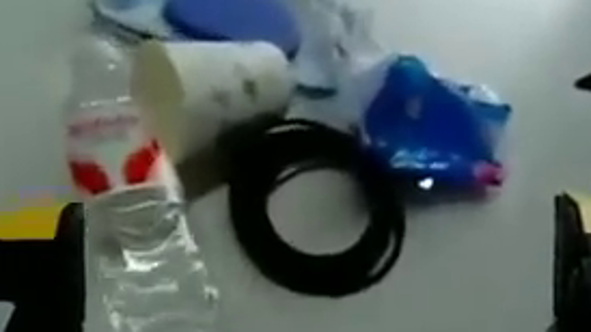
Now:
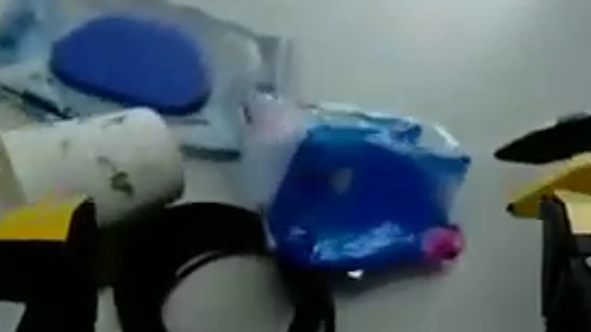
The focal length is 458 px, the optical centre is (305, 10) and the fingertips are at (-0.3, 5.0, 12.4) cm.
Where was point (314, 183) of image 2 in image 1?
[393, 106]
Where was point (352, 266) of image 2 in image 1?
[423, 175]
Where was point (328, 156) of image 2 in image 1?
[406, 82]
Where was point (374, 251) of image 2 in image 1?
[437, 168]
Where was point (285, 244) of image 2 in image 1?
[373, 149]
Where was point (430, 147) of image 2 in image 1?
[478, 98]
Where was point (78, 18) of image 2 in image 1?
out of view
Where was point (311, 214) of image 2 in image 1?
[392, 130]
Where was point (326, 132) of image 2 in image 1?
[406, 63]
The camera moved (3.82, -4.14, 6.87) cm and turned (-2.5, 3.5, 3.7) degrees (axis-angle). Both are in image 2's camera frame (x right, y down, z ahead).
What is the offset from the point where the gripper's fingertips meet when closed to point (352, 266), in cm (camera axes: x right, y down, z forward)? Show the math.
Same point in image 1: (423, 175)
Lens distortion: too large to triangulate
Depth by eye: about 20.1 cm
Right of the camera: about 2.3 cm
Down from the camera: about 12.7 cm
From the fingertips = (right, down, depth) - fingertips = (2.3, 12.7, 20.1) - (-0.3, 5.0, 12.4) = (2.6, 7.7, 7.7) cm
Would closing now pinch that exact spot? no
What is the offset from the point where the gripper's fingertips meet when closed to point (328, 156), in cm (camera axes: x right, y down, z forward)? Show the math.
Same point in image 1: (406, 82)
Lens distortion: small
Corrected for the turn = (406, 82) rotated by (2.5, -3.5, -3.7) degrees = (380, 55)
Disparity in y = 55 - 156 = -101 px
Pixels from centre = 55 - 10 = 45 px
Depth = (focal length * move down - pixels from centre * move ahead) / disparity = (458 * (-4.14) - 45 * 6.87) / (-101) = (-1896.12 - 309.15) / (-101) = -2205.27 / (-101) = 21.8 cm
Right of the camera: about 1.1 cm
Down from the camera: about 7.2 cm
From the fingertips = (right, down, depth) - fingertips = (1.1, 7.2, 21.8) - (-0.3, 5.0, 12.4) = (1.4, 2.2, 9.4) cm
Would closing now pinch that exact spot? no
